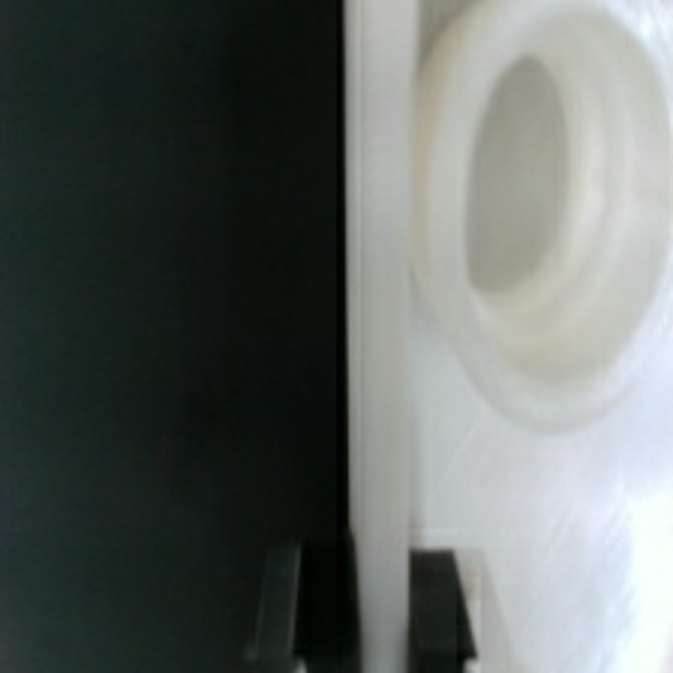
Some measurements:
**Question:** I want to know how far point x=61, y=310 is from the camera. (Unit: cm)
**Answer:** 9 cm

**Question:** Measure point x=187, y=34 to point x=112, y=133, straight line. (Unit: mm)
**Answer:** 17 mm

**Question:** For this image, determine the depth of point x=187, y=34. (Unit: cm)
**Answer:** 8 cm

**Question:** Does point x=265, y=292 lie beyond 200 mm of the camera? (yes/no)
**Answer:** no

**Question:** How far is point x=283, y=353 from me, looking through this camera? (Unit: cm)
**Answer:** 9 cm

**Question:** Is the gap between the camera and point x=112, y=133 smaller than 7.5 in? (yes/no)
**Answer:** yes

